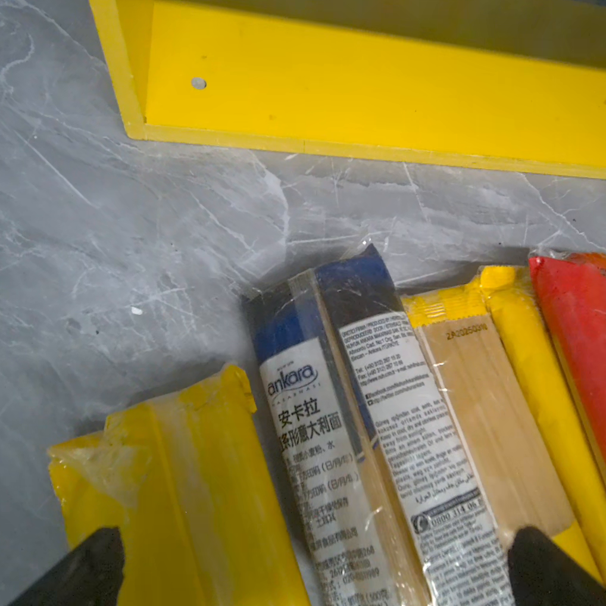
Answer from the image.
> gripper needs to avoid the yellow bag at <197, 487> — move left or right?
right
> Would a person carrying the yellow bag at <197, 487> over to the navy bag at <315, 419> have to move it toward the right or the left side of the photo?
right
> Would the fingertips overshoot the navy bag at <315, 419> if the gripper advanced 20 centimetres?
yes
